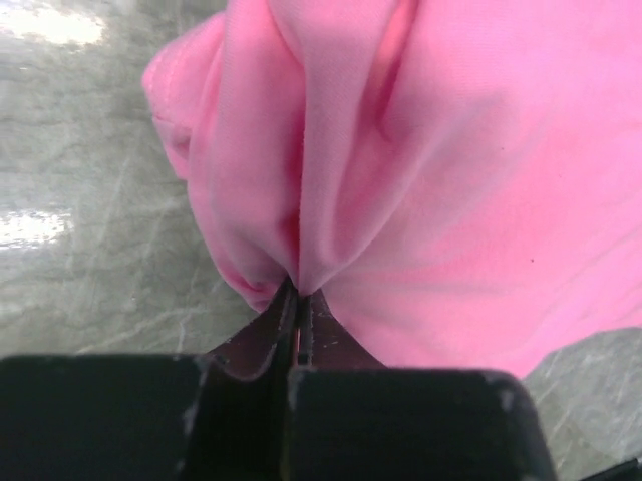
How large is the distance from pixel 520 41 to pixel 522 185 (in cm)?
5.6

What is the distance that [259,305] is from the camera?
0.147m

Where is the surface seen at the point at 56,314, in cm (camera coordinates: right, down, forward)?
(-8.7, 2.3, 12.8)

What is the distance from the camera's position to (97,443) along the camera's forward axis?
0.096 ft

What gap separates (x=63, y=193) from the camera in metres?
0.118

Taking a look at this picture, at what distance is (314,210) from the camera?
0.125m

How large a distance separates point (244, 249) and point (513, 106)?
10.6 centimetres

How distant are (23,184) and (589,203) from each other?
0.218 metres

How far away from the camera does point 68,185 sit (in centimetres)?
11.8

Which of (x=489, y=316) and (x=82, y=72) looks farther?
(x=489, y=316)

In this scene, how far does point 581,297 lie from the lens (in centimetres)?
20.4

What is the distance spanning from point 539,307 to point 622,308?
83mm

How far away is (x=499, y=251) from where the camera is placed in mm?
169

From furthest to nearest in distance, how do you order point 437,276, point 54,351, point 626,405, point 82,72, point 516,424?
point 626,405 → point 437,276 → point 54,351 → point 82,72 → point 516,424

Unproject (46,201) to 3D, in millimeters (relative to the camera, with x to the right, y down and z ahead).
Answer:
(-82, -12, 117)

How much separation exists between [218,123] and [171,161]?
0.023 meters

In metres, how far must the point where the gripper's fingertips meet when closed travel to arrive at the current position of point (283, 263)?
0.022

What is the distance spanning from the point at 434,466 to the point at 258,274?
4.49 inches

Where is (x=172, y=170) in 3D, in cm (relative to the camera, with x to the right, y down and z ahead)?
(-4.8, -2.4, 12.7)

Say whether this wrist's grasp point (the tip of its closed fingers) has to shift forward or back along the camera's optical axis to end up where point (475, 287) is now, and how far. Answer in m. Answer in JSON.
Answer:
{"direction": "forward", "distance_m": 0.023}

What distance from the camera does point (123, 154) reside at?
0.395 feet

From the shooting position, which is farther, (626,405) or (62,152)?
(626,405)

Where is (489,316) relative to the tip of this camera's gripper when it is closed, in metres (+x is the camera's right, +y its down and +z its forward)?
(0.085, 0.017, 0.034)

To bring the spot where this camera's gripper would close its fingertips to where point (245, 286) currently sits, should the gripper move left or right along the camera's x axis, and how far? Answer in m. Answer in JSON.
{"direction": "left", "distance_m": 0.021}

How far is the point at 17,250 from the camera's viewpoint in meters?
0.118

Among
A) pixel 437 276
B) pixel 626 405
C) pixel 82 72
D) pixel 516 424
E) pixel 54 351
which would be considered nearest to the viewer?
pixel 516 424

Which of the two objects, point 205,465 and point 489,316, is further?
point 489,316
